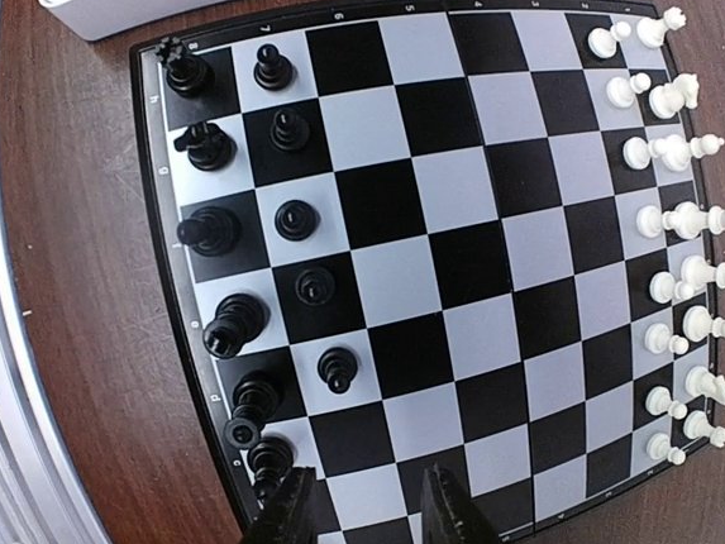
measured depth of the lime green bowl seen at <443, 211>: Can't see any lime green bowl
black-and-white checked board in frame: Yes
